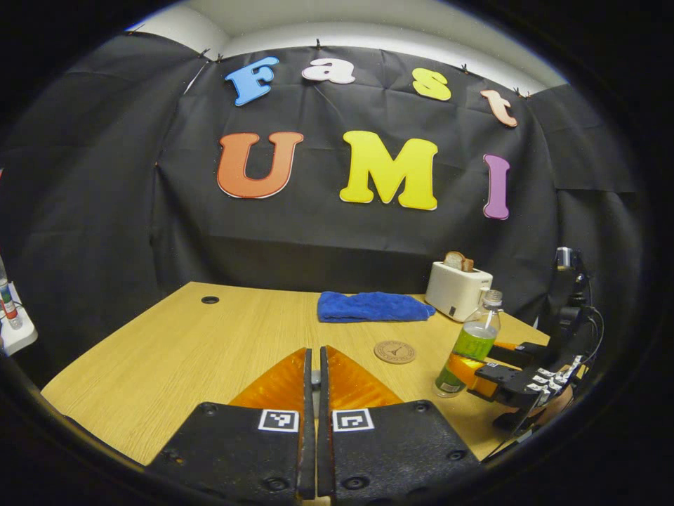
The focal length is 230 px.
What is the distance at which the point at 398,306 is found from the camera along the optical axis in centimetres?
57.2

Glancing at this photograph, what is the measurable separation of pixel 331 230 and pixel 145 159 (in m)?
0.75

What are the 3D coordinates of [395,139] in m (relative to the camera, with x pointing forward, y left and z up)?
(0.664, -0.211, 0.439)

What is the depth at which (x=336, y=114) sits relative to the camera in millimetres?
656

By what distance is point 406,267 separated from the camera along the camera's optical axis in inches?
27.95

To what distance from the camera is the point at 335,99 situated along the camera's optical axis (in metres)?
0.65

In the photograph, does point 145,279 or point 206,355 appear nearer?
point 206,355

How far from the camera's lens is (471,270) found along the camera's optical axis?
555mm

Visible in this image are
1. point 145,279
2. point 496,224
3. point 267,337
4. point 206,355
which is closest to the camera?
point 206,355

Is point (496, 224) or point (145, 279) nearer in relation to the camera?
point (145, 279)

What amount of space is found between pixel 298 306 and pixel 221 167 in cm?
58.9

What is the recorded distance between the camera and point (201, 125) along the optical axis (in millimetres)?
615

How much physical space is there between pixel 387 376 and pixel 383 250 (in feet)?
1.47

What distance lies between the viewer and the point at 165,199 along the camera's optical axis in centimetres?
62.2

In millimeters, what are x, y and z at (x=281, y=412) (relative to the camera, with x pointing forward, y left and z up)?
(63, 19, -68)

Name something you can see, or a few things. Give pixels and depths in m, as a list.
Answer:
- table (194,351): 0.308 m
- toaster (458,289): 0.530 m
- coaster (394,351): 0.397 m
- blue cloth (371,306): 0.572 m

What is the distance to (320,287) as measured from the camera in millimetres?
711

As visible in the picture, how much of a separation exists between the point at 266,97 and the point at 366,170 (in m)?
0.53
